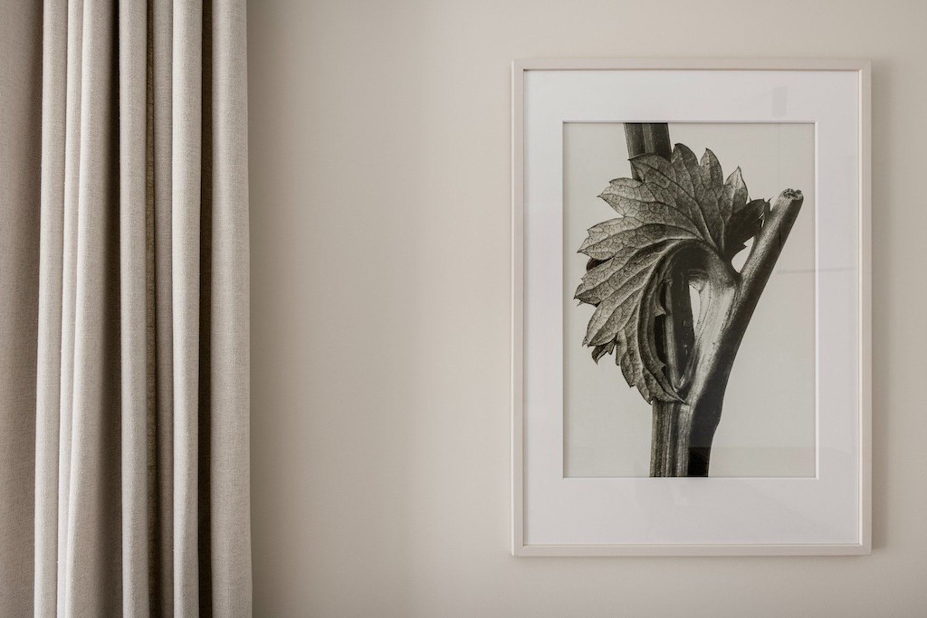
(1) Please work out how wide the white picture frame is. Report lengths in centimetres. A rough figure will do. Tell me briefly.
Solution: Something like 51 centimeters.
